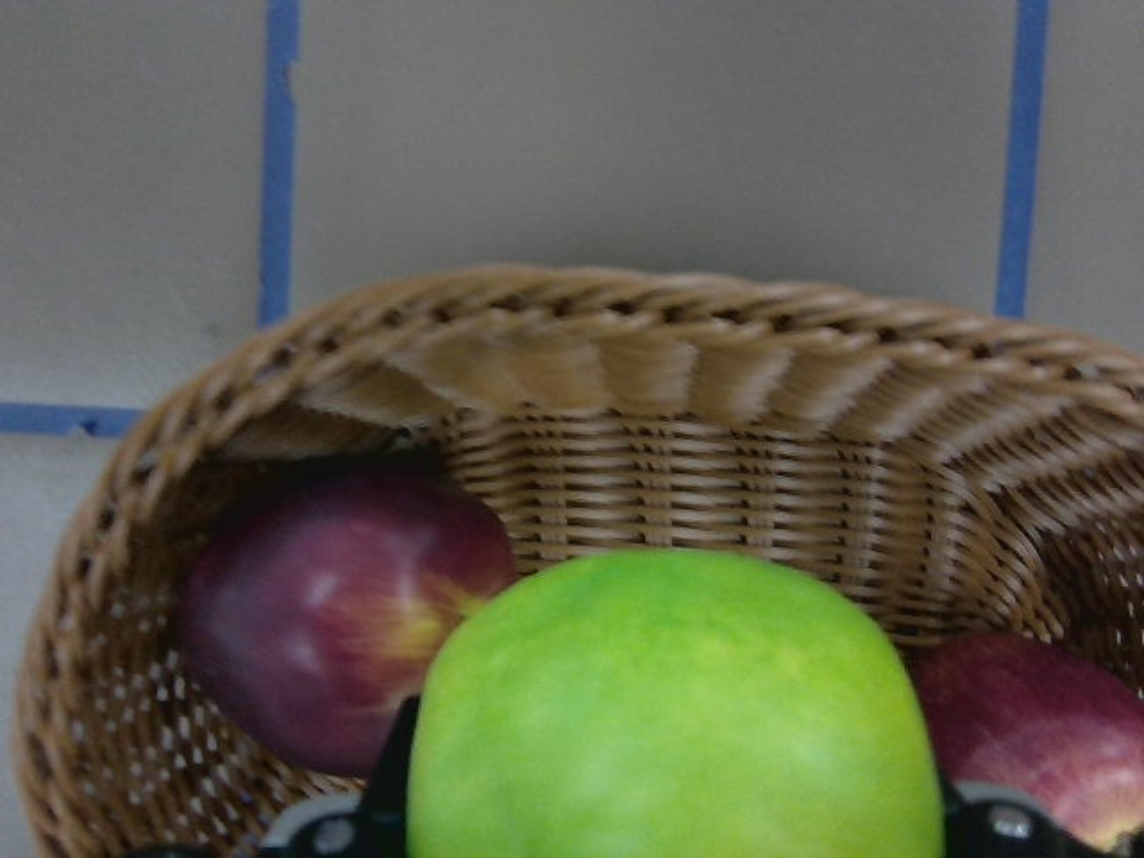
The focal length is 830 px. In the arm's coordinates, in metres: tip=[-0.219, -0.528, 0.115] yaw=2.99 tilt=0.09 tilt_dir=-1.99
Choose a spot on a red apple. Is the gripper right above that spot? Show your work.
Red apple: at (1026, 715)
Where the gripper would land: (636, 728)
Error right in the image ≈ 0.107 m
Error up in the image ≈ -0.020 m
Image right, in the arm's axes = (cos(yaw), sin(yaw)) = (cos(2.99), sin(2.99)) = (-0.989, 0.151)
Image up, in the arm's axes = (-sin(yaw), cos(yaw)) = (-0.151, -0.989)
Move = error right * image right + error up * image up = 0.107 * (-0.989, 0.151) + (-0.020) * (-0.151, -0.989) = (-0.103, 0.036) m
New position = tip + move = (-0.219, -0.528) + (-0.103, 0.036) = (-0.322, -0.492) m
Length of the move = sqrt((-0.103)^2 + 0.036^2) = 0.109 m
Lined up (within 0.02 m)? 0.109 >= 0.02, so no
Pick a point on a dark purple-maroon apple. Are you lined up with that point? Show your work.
Dark purple-maroon apple: at (319, 603)
Where the gripper would land: (636, 728)
Error right in the image ≈ -0.072 m
Error up in the image ≈ 0.016 m
Image right, in the arm's axes = (cos(yaw), sin(yaw)) = (cos(2.99), sin(2.99)) = (-0.989, 0.151)
Image up, in the arm's axes = (-sin(yaw), cos(yaw)) = (-0.151, -0.989)
Move = error right * image right + error up * image up = -0.072 * (-0.989, 0.151) + 0.016 * (-0.151, -0.989) = (0.069, -0.027) m
New position = tip + move = (-0.219, -0.528) + (0.069, -0.027) = (-0.150, -0.555) m
Length of the move = sqrt(0.069^2 + (-0.027)^2) = 0.074 m
Lined up (within 0.02 m)? 0.074 >= 0.02, so no
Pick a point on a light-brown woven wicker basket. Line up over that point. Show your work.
Light-brown woven wicker basket: at (932, 456)
Where the gripper would land: (636, 728)
Error right in the image ≈ 0.100 m
Error up in the image ≈ 0.046 m
Image right, in the arm's axes = (cos(yaw), sin(yaw)) = (cos(2.99), sin(2.99)) = (-0.989, 0.151)
Image up, in the arm's axes = (-sin(yaw), cos(yaw)) = (-0.151, -0.989)
Move = error right * image right + error up * image up = 0.100 * (-0.989, 0.151) + 0.046 * (-0.151, -0.989) = (-0.106, -0.030) m
New position = tip + move = (-0.219, -0.528) + (-0.106, -0.030) = (-0.325, -0.558) m
Length of the move = sqrt((-0.106)^2 + (-0.030)^2) = 0.110 m
Lined up before moving (within 0.02 m)? 0.110 >= 0.02, so no
